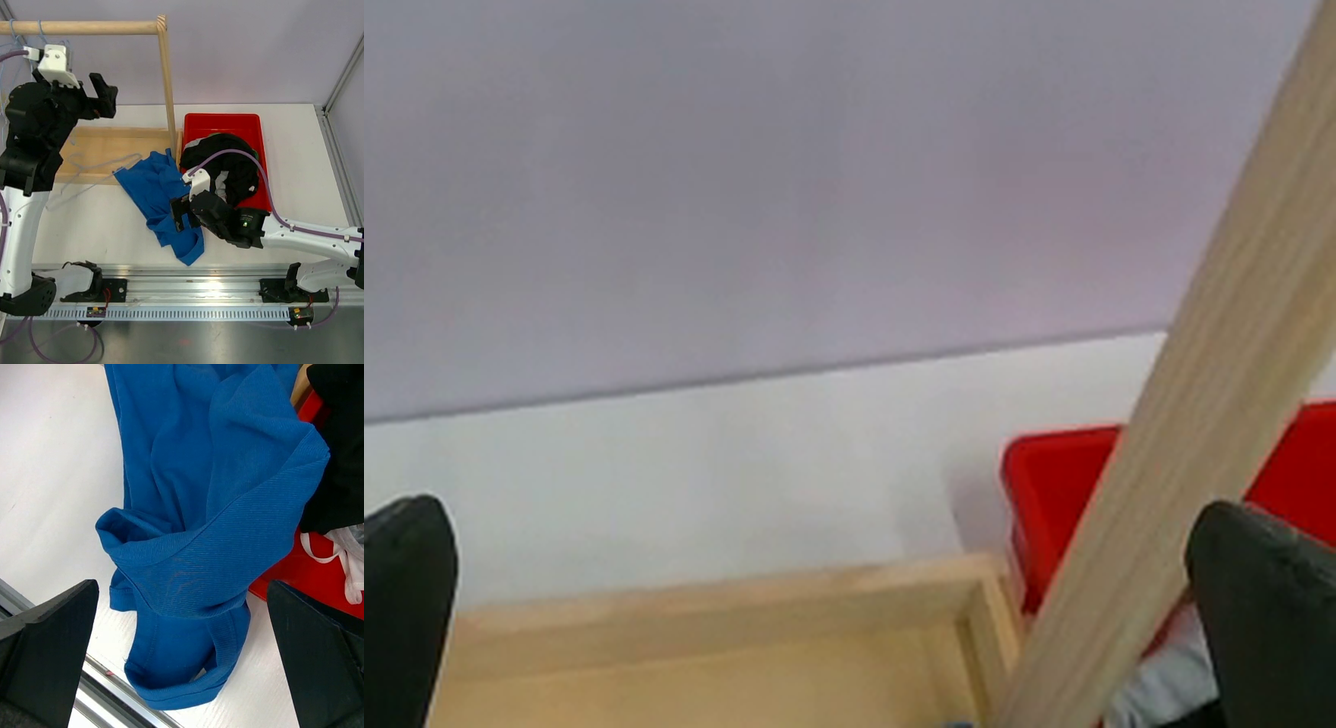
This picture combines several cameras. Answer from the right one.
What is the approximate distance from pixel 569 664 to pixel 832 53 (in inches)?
13.60

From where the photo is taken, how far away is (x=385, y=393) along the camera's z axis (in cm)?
75.4

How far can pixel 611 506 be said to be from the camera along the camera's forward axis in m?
0.745

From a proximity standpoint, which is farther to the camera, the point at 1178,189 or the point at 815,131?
the point at 1178,189

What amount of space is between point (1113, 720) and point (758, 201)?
0.331 meters

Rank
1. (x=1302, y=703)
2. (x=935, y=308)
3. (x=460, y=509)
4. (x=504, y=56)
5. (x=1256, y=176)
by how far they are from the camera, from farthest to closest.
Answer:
1. (x=935, y=308)
2. (x=460, y=509)
3. (x=504, y=56)
4. (x=1256, y=176)
5. (x=1302, y=703)

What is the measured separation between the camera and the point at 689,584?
71.5cm

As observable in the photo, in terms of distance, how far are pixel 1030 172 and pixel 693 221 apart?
19.7 cm

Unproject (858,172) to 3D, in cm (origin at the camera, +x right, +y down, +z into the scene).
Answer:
(0.4, -10.6, 70.4)

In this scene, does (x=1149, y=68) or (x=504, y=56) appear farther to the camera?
(x=1149, y=68)

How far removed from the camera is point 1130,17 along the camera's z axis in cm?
66.2

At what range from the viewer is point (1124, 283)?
83.3 cm

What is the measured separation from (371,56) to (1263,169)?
42.8 centimetres

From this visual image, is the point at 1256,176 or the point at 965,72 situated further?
the point at 965,72

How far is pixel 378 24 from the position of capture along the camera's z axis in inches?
22.41

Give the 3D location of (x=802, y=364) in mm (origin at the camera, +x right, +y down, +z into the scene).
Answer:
(-31, 0, 824)

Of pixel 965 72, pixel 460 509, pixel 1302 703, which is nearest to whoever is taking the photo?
pixel 1302 703

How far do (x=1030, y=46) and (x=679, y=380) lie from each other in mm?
305

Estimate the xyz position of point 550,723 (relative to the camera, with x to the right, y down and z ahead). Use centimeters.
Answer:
(-15.4, 18.5, 64.8)

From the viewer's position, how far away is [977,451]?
79.6cm

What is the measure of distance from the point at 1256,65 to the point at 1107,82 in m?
0.089

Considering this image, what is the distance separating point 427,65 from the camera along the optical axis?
591mm

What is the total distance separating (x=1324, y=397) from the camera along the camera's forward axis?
85.1 cm
